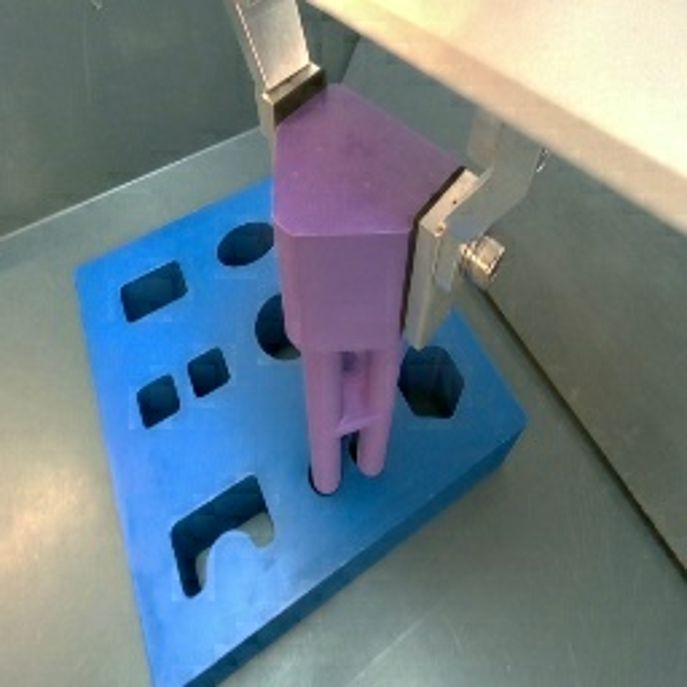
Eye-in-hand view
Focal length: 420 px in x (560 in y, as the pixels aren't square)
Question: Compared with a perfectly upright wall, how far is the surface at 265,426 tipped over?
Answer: 89°

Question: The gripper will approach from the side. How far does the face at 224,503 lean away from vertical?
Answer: 2°

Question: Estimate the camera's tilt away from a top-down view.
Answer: 35°

